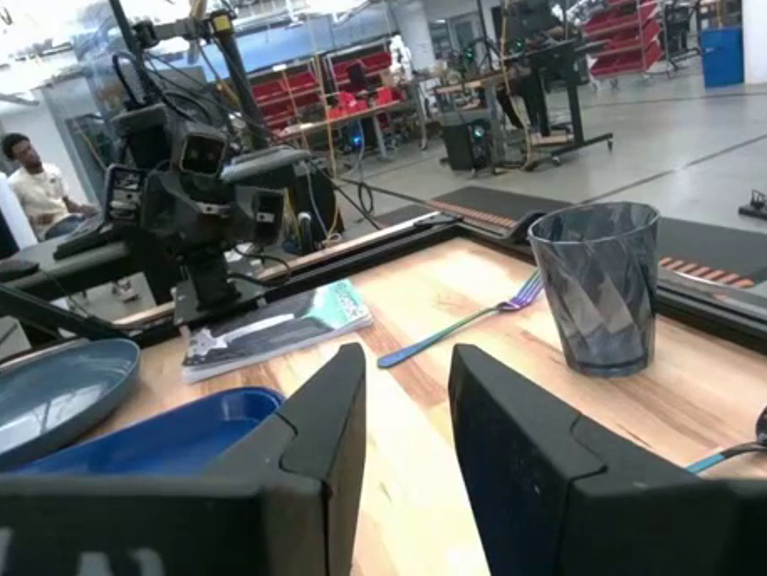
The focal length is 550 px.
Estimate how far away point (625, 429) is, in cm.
35.7
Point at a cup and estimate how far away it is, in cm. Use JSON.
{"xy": [588, 279], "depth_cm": 38.1}
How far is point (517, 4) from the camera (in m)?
4.43
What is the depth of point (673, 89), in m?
5.48
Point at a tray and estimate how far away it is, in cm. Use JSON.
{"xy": [166, 447], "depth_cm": 47.5}
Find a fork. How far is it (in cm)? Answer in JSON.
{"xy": [527, 293], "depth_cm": 58.3}
